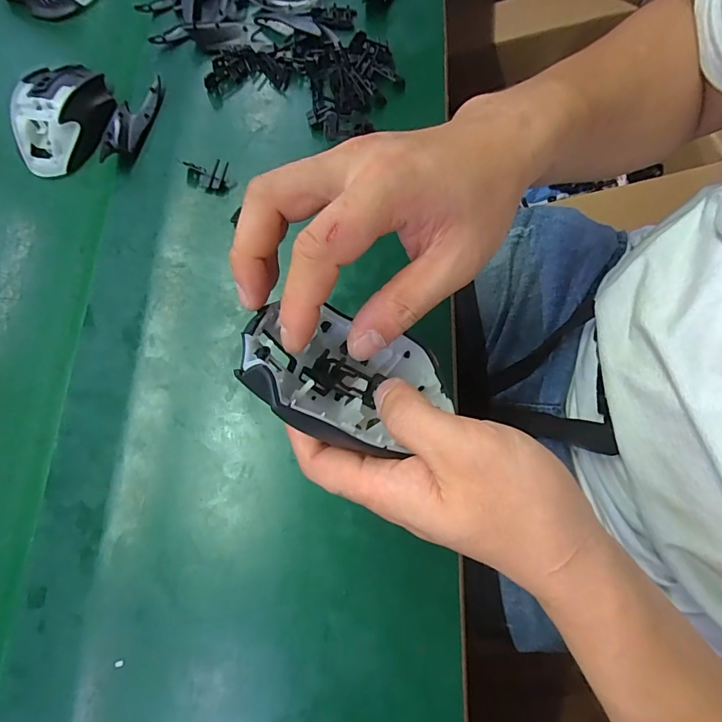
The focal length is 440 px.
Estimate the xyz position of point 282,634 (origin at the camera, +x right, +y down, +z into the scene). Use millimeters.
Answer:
(-52, 179, 289)

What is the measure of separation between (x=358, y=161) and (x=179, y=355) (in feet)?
0.729

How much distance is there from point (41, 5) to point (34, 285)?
310mm

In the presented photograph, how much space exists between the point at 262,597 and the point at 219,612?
3.0 cm

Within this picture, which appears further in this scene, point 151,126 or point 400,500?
point 151,126

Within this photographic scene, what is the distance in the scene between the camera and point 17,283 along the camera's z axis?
0.374m

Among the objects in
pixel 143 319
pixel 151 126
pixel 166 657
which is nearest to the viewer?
pixel 166 657

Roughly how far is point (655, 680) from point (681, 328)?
7.75 inches

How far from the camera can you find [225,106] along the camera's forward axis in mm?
418

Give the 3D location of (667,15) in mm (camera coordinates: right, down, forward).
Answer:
(206, -231, 295)

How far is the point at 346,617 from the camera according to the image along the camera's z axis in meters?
0.290

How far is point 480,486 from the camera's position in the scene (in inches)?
7.05

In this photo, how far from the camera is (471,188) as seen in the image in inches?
7.90

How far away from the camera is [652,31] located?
0.962ft

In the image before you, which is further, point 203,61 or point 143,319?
point 203,61

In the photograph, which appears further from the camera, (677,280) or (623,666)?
(677,280)

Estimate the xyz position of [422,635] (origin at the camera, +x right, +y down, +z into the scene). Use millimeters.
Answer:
(40, 177, 283)

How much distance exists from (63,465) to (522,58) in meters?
0.946

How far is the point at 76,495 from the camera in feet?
1.030

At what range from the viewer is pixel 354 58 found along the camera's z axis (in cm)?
41.0

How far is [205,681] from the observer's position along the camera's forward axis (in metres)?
0.282

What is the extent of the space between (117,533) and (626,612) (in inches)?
12.06

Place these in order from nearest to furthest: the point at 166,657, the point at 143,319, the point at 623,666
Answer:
the point at 623,666, the point at 166,657, the point at 143,319
